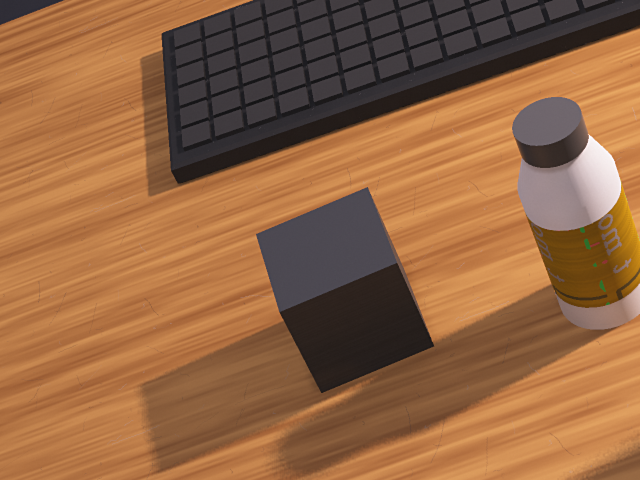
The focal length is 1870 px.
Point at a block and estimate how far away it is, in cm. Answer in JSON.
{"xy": [343, 290], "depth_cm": 83.5}
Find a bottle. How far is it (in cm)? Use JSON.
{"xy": [578, 215], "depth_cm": 79.3}
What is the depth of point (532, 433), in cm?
81.2
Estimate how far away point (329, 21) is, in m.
1.056
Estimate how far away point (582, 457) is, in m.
0.793
